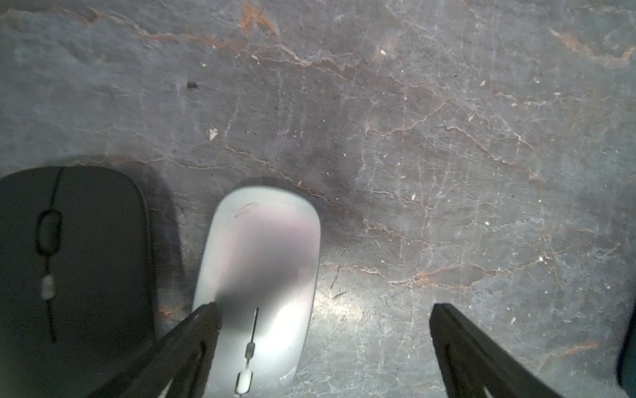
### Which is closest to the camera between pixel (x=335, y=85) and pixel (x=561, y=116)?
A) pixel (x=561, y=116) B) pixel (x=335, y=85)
B)

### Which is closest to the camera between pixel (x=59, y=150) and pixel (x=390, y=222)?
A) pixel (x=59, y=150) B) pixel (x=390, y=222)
A)

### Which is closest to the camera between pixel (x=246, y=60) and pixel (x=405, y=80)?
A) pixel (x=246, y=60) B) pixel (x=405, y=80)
A)

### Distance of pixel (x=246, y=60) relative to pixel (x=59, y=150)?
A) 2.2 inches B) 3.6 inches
B)

